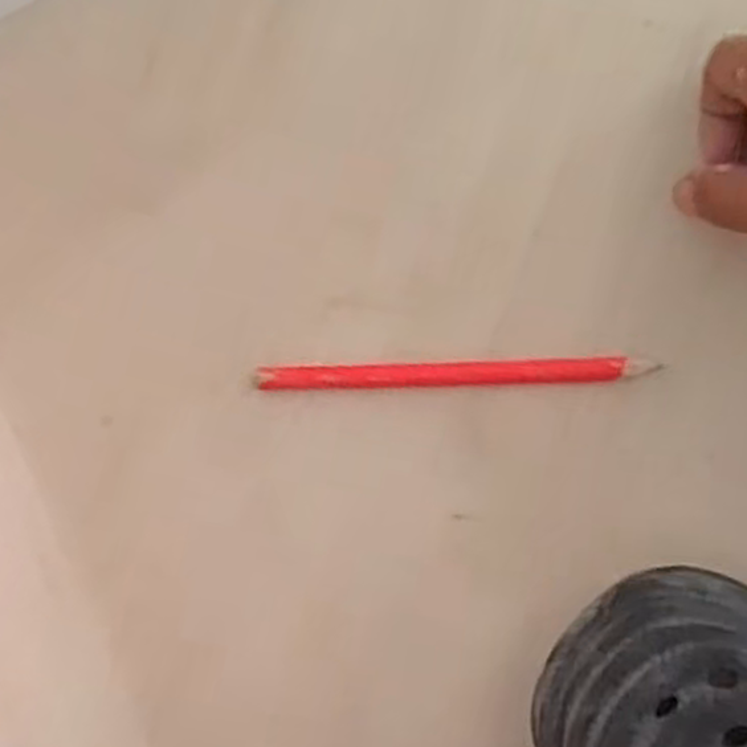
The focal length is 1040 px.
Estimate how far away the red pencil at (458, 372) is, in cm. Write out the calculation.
Edge pixels: (253, 379), (663, 366)
Actual size parallel to the image plane: about 17.2 cm
Size in the image = sqrt((663 - 253)^2 + (379 - 366)^2) = 410 px
Distance from the camera = focal length * actual size / size in the image = 1040 * 17.2 / 410 = 43.6 cm
